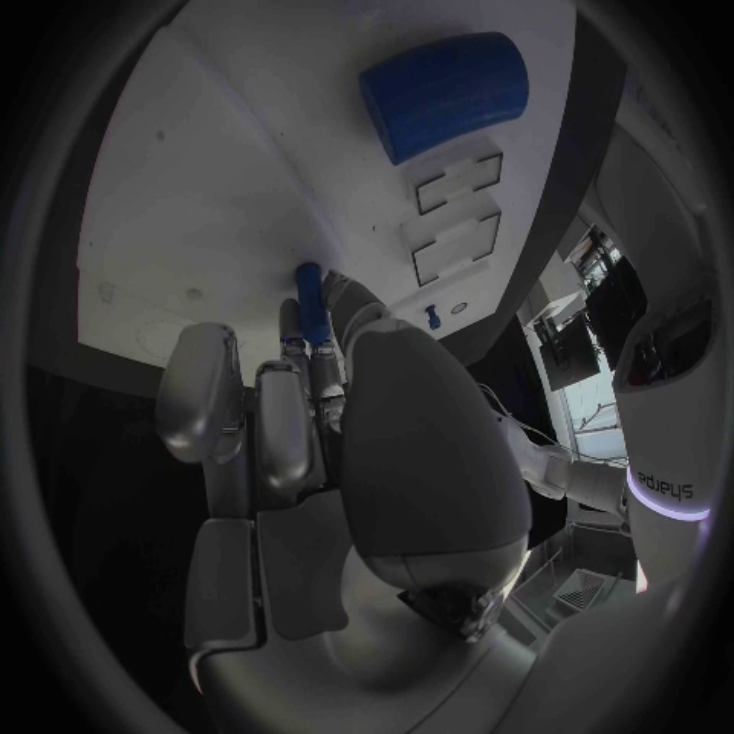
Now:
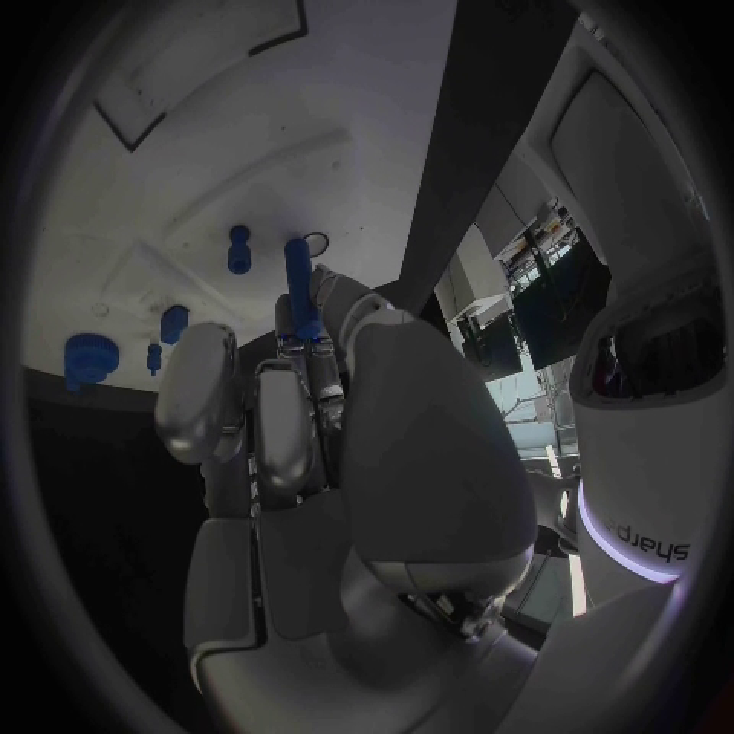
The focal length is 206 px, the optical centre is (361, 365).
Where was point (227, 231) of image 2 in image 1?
[423, 306]
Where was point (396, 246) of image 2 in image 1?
[497, 297]
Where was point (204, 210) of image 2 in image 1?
[418, 298]
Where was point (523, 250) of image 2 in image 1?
[590, 249]
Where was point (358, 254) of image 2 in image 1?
[476, 306]
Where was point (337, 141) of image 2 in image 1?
[481, 266]
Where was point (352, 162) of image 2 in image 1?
[485, 271]
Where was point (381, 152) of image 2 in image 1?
[497, 263]
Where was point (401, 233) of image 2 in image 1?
[500, 290]
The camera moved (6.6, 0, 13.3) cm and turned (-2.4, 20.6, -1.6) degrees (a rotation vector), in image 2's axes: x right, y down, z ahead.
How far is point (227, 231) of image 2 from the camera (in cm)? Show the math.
In image 1: (423, 306)
Lens distortion: too large to triangulate
Depth by eye ≈ 9.4 cm
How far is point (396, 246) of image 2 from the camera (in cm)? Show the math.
In image 1: (497, 297)
Lens distortion: too large to triangulate
Depth by eye ≈ 18.1 cm
